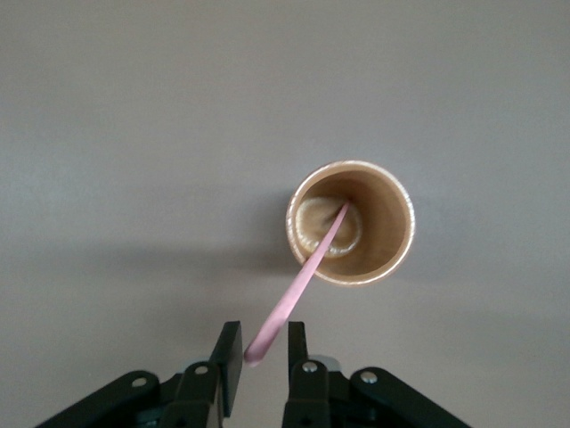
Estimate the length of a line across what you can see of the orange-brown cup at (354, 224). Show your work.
True size ≈ 8.1 cm
Edges: (300, 185), (402, 260)
Apparent size = sqrt((402 - 300)^2 + (260 - 185)^2) = 127 px
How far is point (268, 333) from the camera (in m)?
0.163
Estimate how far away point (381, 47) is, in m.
0.345
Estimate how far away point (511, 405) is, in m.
0.333
